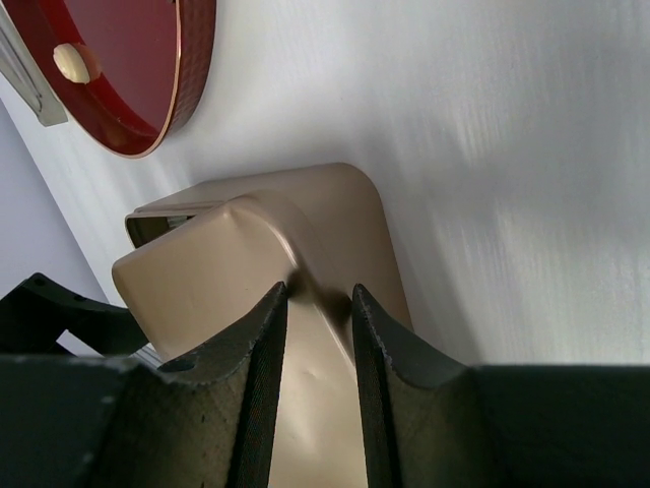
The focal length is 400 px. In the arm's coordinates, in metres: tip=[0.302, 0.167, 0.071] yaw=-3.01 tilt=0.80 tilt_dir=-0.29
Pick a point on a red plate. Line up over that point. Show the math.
Red plate: at (149, 46)
Spot straight below the gripper: (319, 291)
Error right in the picture ≈ -0.206 m
Error up in the picture ≈ 0.062 m
Picture right, in the arm's axes = (cos(yaw), sin(yaw)) = (cos(-3.01), sin(-3.01)) = (-0.991, -0.131)
Picture up, in the arm's axes = (-sin(yaw), cos(yaw)) = (0.131, -0.991)
Move = error right · picture right + error up · picture up = -0.206 · (-0.991, -0.131) + 0.062 · (0.131, -0.991) = (0.212, -0.034) m
Goal = tip + move = (0.302, 0.167) + (0.212, -0.034) = (0.514, 0.133) m
Length of the move = √(0.212² + (-0.034)²) = 0.215 m
Lined up to begin with (within 0.02 m)? 0.215 ≥ 0.02, so no
